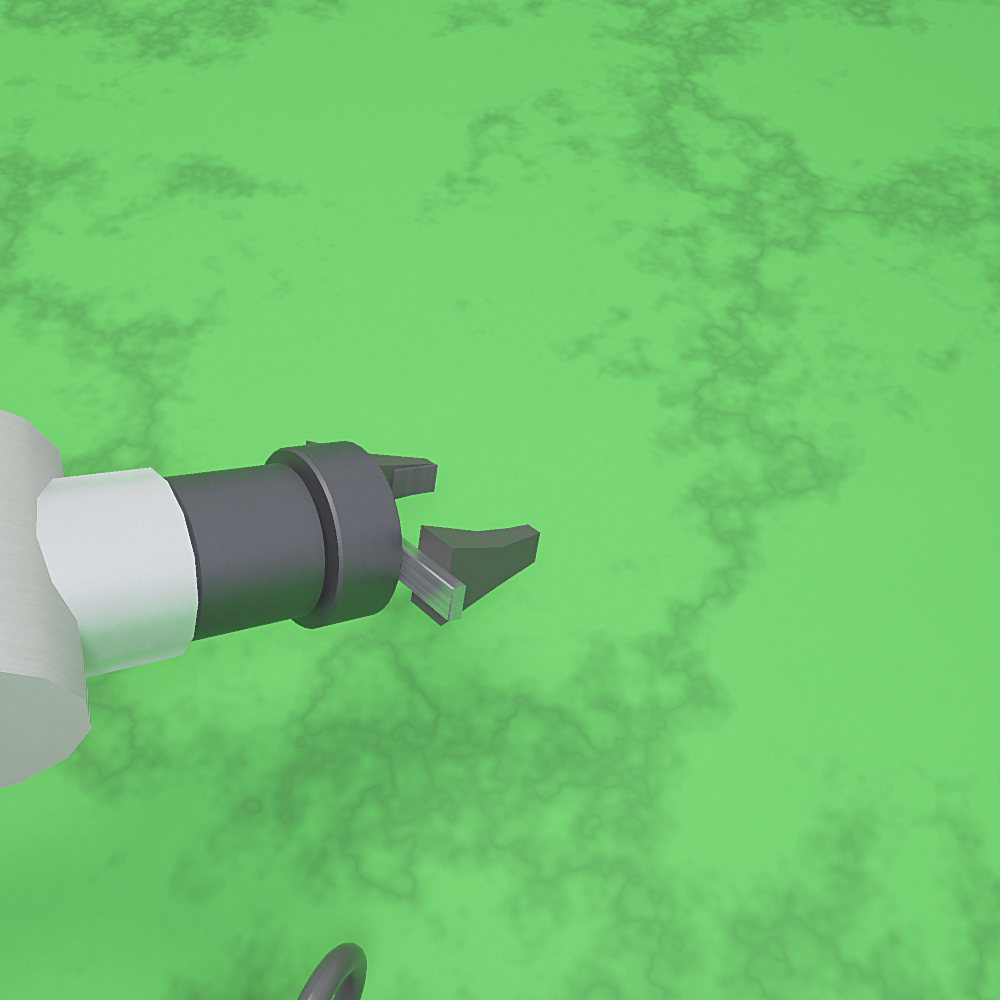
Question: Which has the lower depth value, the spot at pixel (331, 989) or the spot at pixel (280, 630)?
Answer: the spot at pixel (331, 989)

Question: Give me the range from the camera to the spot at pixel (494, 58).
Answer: 76.7 cm

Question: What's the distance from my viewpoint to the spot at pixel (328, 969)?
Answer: 33.0 cm

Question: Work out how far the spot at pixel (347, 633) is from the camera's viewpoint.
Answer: 49.9 cm

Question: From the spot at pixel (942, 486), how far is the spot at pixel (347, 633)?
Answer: 33.3 cm

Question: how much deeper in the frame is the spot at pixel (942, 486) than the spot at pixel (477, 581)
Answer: 18.9 cm

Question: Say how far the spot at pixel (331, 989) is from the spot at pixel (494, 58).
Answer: 66.5 cm

